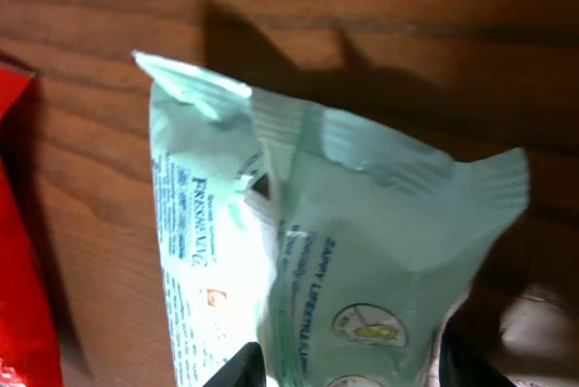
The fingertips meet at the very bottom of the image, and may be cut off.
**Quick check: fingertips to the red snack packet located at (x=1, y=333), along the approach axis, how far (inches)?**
2

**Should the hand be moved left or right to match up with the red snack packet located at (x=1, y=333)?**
left

